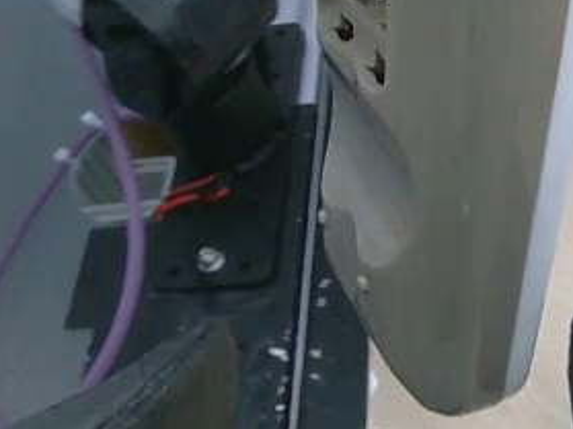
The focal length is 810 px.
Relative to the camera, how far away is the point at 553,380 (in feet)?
1.160

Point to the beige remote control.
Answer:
(452, 37)

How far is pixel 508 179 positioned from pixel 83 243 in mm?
417

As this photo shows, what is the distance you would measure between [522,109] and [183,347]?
6.5cm

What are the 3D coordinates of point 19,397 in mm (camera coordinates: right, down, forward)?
(-134, 94, 433)

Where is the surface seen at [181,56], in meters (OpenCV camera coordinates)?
(-0.045, -0.070, 0.374)

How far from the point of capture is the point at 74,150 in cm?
52.5

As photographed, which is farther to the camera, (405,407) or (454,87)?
(405,407)

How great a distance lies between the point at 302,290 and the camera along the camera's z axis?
427mm

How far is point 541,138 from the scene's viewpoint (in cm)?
8.6

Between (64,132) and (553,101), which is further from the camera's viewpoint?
(64,132)

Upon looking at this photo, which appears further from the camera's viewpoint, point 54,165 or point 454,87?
point 54,165

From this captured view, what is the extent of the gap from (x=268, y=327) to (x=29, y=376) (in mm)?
128

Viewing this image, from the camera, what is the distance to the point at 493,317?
0.102 metres

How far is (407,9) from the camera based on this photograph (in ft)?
0.299

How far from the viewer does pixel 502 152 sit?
0.088 metres

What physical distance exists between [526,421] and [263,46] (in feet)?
0.921

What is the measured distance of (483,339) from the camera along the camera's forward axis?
104 millimetres
